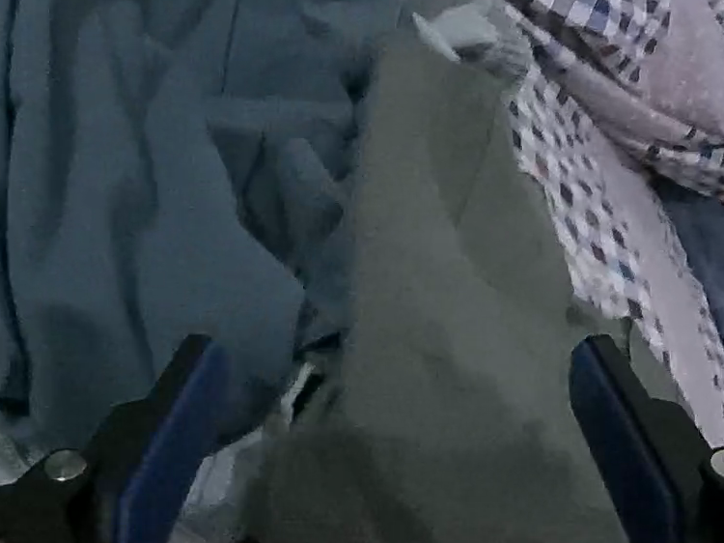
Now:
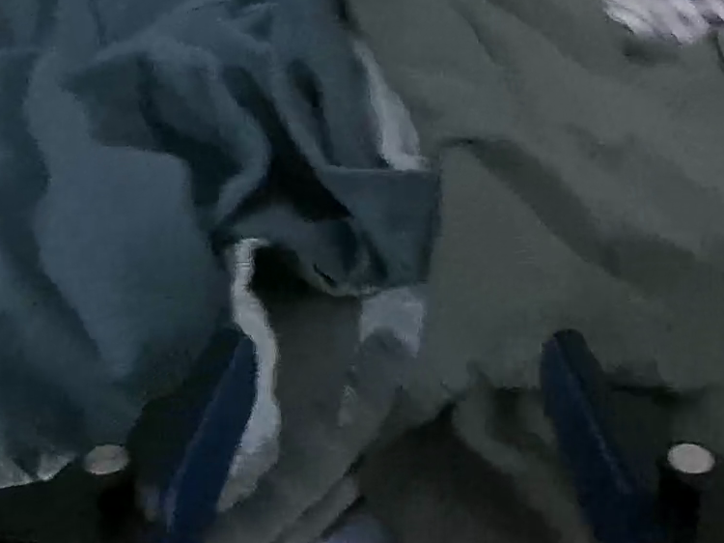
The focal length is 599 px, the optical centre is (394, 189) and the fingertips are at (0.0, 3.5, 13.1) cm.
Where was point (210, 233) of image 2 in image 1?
[296, 349]
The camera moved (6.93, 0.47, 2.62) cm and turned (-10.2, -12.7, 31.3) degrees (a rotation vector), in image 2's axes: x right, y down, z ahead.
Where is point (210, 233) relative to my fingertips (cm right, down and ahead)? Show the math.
Match in image 1: (296, 349)
Lens distortion: small
Corrected for the turn = (296, 349) rotated by (10.2, 12.7, -31.3) degrees = (491, 235)
Shift in x = 491 - 210 = 281 px
Pixels from centre = 491 - 394 = 97 px
Depth = (focal length * move right - pixels from centre * move ahead) / shift = (599 * 6.93 - 97 * 2.62) / 281 = (4151.07 - 254.14) / 281 = 3896.93 / 281 = 13.9 cm
Right of the camera = (x - centre x) * depth / focal length = (210 - 394) * 13.9 / 599 = -4.3 cm
Down from the camera = (y - centre y) * depth / focal length = (233 - 189) * 13.9 / 599 = 1.0 cm
From the fingertips = (right, down, depth) - fingertips = (-4.3, 1.0, 13.9) - (0.0, 3.5, 13.1) = (-4.3, -2.5, 0.8) cm
If I closed now, would that point be between the fingertips? no
